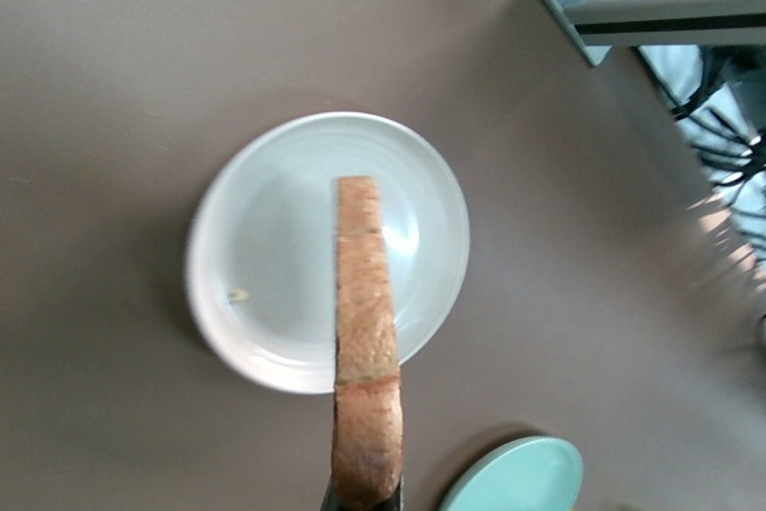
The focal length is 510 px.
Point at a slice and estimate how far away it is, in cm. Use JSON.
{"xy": [363, 380], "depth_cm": 11.4}
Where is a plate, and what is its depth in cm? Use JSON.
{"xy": [274, 262], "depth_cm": 35.3}
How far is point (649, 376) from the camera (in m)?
0.67
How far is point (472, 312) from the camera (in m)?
0.47
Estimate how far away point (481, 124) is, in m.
0.40
